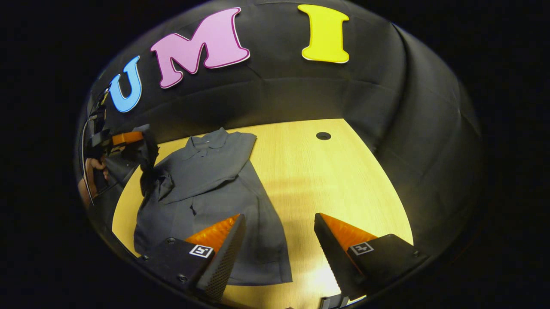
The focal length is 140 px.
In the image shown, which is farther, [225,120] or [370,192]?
[225,120]

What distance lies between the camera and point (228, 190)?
337 mm

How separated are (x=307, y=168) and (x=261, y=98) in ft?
1.068

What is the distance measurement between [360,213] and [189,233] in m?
0.400

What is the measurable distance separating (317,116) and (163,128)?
76.2cm

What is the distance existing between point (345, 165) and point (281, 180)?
0.186m

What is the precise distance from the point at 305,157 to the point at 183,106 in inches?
20.60

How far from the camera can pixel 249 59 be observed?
1.014ft

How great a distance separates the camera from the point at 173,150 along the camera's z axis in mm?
559

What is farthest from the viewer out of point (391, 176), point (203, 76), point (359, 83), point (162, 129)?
point (162, 129)

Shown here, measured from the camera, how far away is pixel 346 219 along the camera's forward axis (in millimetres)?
234

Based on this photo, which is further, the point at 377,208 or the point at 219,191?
the point at 219,191

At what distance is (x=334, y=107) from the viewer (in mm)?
498

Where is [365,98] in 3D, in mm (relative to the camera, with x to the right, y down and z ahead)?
(365, -279, 424)

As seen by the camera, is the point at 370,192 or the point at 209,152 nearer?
the point at 370,192

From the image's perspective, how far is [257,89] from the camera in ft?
1.367

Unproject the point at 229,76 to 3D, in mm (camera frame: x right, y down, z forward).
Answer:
(-151, -302, 356)

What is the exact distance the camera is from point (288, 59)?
31.8 centimetres

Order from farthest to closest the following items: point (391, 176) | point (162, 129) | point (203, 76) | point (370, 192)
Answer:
1. point (162, 129)
2. point (391, 176)
3. point (203, 76)
4. point (370, 192)

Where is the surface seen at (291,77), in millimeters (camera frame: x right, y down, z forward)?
(49, -303, 378)

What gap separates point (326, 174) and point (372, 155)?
188 millimetres

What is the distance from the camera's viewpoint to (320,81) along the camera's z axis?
391 millimetres

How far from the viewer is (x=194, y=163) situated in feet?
1.469
